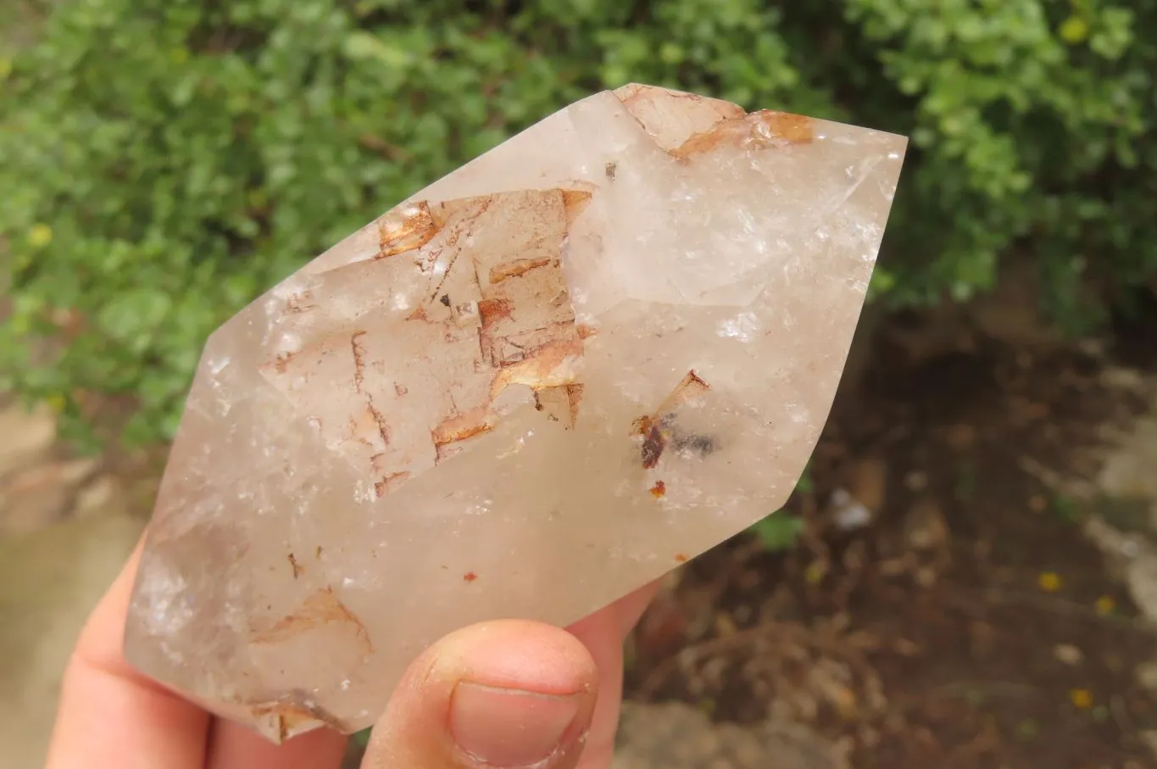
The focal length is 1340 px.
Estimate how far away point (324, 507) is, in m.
0.14
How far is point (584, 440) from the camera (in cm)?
13.6
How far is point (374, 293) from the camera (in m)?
0.14
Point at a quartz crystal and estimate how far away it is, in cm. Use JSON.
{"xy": [507, 398], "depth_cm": 13.5}
